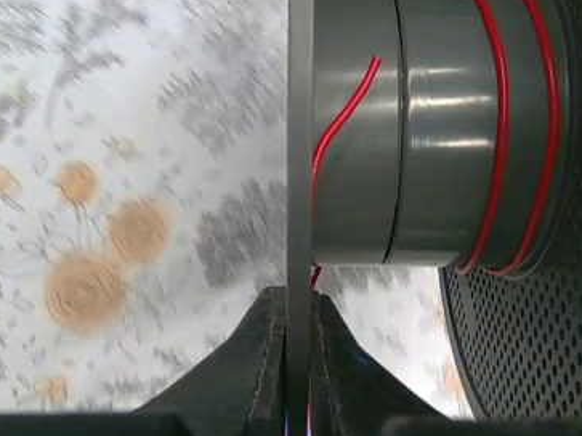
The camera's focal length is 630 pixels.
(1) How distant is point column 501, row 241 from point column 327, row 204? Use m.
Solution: ~0.052 meters
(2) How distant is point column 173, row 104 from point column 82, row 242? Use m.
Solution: ~0.084 meters
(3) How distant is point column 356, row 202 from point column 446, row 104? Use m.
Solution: ~0.035 meters
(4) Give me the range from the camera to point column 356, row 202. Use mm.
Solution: About 172 millimeters.
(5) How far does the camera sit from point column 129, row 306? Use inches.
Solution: That's 12.6 inches.
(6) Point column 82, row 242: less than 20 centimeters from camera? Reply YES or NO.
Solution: NO.
